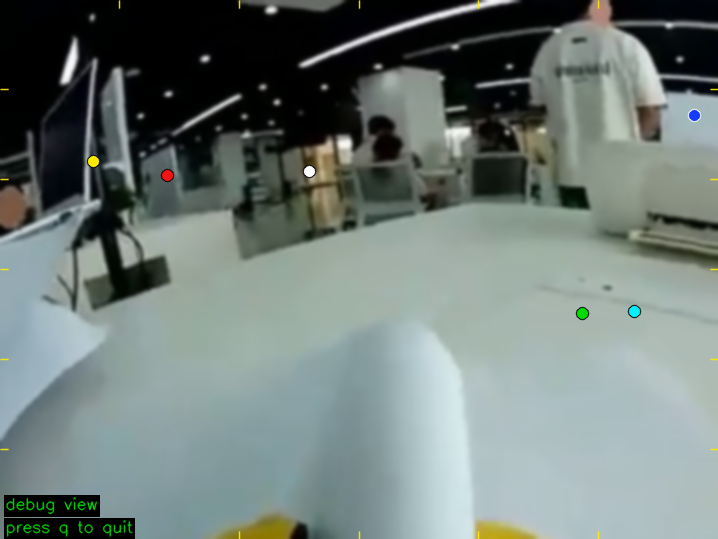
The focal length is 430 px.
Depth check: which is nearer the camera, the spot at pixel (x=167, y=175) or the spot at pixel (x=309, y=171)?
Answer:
The spot at pixel (x=167, y=175).
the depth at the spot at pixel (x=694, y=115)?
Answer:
Roughly 0.611 metres.
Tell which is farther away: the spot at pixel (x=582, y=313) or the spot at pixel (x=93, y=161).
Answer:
The spot at pixel (x=93, y=161).
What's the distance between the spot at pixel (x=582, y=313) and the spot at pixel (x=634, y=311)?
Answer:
Roughly 0.048 metres.
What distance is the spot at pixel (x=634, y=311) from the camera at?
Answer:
Roughly 0.287 metres.
